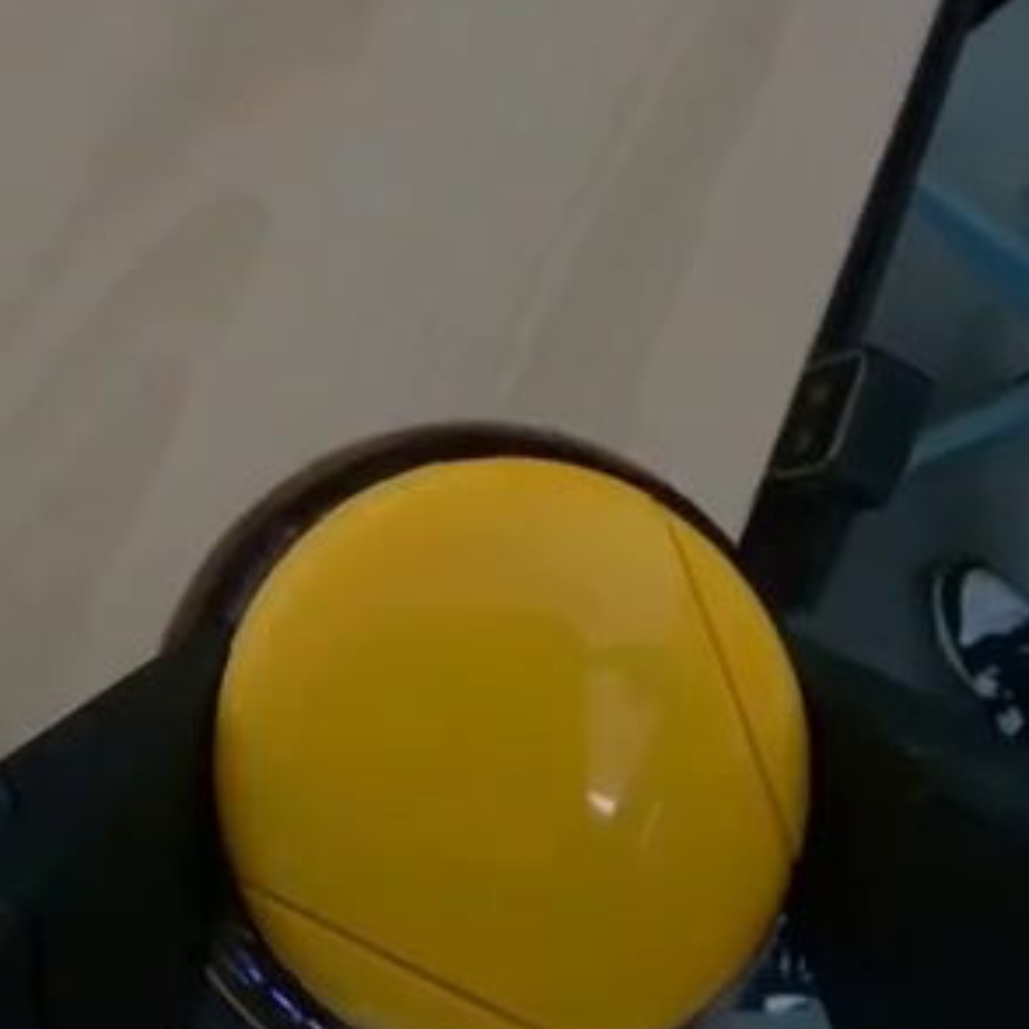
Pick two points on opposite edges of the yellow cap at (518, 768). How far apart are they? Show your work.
Real size: about 4.5 cm
Edges: (218, 768), (803, 768)
Size in pixels = 803 - 218 = 585 px
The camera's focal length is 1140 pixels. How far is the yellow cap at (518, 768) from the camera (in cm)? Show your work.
Depth = focal length * real size / size in pixels = 1140 * 4.5 / 585 = 8.8 cm
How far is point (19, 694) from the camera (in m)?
0.219
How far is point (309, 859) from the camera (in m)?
0.085
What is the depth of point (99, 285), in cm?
23.3
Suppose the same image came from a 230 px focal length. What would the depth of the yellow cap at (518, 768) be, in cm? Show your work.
Depth = focal length * real size / size in pixels = 230 * 4.5 / 585 = 1.8 cm
